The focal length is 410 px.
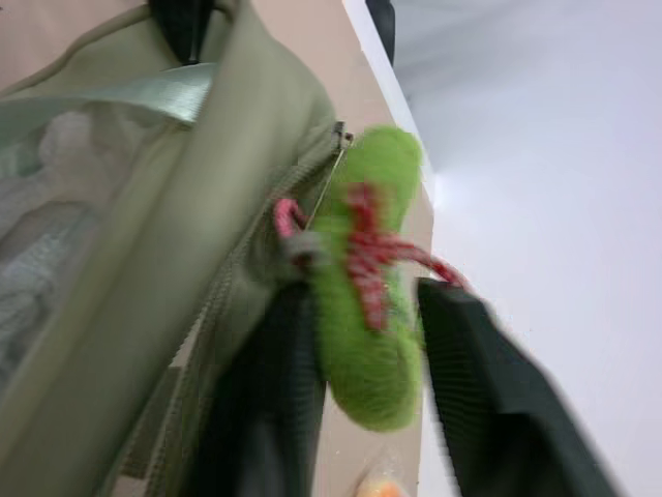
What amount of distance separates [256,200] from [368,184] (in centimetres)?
2.7

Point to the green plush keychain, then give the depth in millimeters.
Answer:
[370, 281], 86 millimeters

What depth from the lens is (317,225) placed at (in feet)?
0.31

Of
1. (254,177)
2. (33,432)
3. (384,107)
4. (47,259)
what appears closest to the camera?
(33,432)

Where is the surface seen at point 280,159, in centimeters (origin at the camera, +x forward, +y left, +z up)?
(9.6, 1.1, 2.0)

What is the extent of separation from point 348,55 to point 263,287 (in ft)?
1.88

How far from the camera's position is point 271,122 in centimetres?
9.3

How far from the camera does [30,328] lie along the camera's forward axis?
12.2 cm

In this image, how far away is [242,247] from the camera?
0.276 ft

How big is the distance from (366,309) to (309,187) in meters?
0.04

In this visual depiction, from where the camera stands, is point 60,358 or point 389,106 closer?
point 60,358

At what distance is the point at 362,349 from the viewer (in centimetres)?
8.2

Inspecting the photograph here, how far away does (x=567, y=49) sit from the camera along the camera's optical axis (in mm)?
838

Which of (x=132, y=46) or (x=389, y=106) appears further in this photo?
(x=389, y=106)

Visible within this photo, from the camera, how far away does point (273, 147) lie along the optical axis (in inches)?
3.66

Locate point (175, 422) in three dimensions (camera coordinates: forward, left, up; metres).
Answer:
(0.080, 0.030, -0.035)

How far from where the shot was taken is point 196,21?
0.437ft
